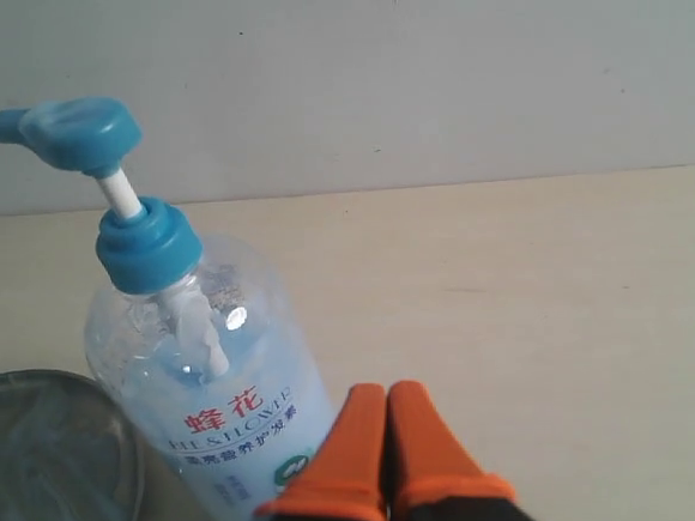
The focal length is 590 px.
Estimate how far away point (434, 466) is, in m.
0.084
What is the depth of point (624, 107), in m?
0.501
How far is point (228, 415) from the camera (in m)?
0.245
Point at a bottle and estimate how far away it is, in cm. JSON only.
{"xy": [195, 346], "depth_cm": 23.1}
